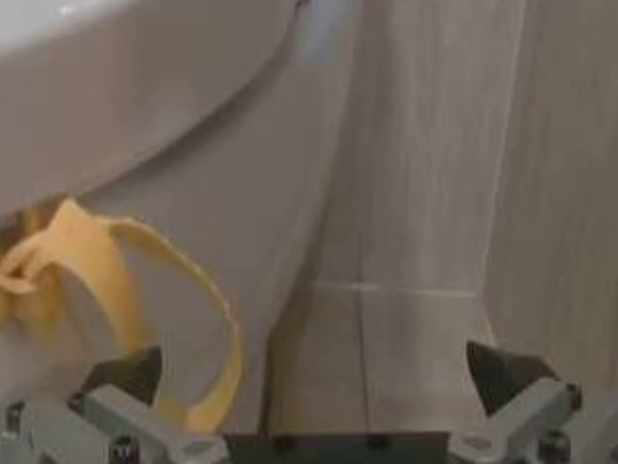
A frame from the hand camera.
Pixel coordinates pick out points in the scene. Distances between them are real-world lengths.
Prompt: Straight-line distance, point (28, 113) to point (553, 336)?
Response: 557 mm

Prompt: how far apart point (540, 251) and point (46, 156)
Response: 579 mm

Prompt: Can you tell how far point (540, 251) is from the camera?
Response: 668 mm

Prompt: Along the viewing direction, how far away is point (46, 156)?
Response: 184 mm

